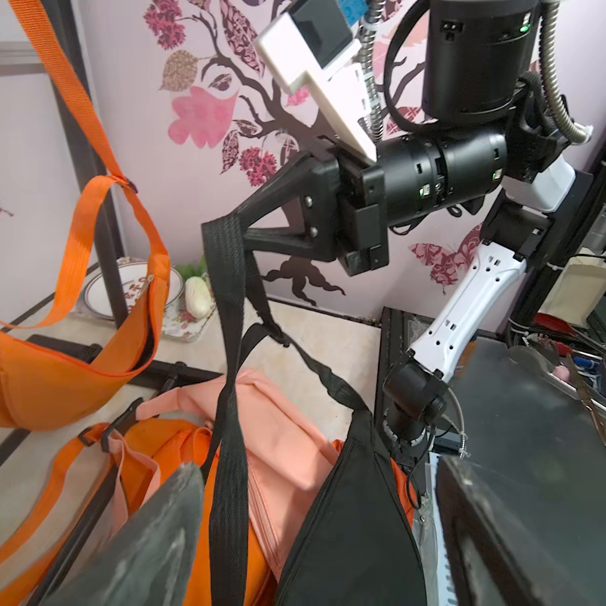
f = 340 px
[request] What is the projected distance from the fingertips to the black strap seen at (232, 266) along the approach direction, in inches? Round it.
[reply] 5
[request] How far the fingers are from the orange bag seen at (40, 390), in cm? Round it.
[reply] 40
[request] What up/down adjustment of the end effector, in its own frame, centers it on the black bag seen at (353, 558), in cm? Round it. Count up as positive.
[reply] -33
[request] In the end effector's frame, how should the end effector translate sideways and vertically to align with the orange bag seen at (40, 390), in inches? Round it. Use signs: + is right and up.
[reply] [-12, -6]
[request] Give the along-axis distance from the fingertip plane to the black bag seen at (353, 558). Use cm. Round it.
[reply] 15
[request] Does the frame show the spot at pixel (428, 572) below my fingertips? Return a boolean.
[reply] true
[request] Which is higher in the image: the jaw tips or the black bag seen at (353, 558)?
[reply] the jaw tips
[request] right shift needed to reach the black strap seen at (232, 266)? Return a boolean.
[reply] false
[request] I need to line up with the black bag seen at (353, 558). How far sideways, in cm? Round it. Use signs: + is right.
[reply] 4
